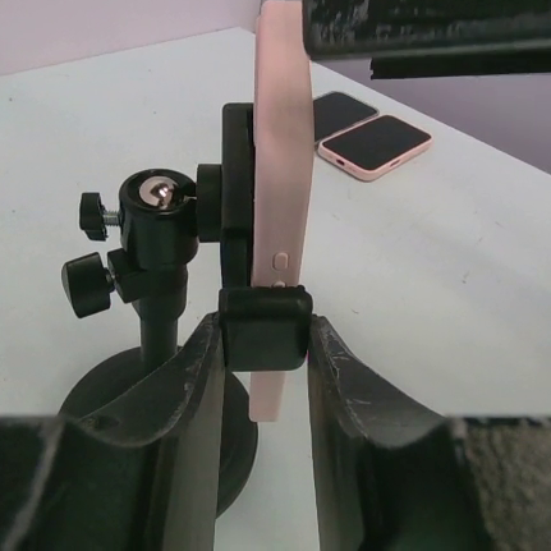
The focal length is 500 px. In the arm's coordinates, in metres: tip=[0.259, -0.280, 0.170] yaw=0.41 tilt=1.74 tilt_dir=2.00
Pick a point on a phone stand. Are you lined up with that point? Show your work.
Phone stand: pixel (159, 225)
Going straight down, the gripper lands at: (269, 307)
Gap right in the image ~ -0.039 m
Gap up in the image ~ 0.040 m
Image right, in the arm's axes = (cos(yaw), sin(yaw)) = (cos(0.41), sin(0.41)) = (0.917, 0.399)
Image up, in the arm's axes = (-sin(yaw), cos(yaw)) = (-0.399, 0.917)
Move = gap right * image right + gap up * image up = -0.039 * (0.917, 0.399) + 0.040 * (-0.399, 0.917) = (-0.052, 0.021) m
Goal = tip + move = (0.259, -0.280) + (-0.052, 0.021) = (0.207, -0.259) m
Length of the move = sqrt((-0.052)**2 + 0.021**2) = 0.056 m
Lined up (within 0.02 m)? 0.056 >= 0.02, so no
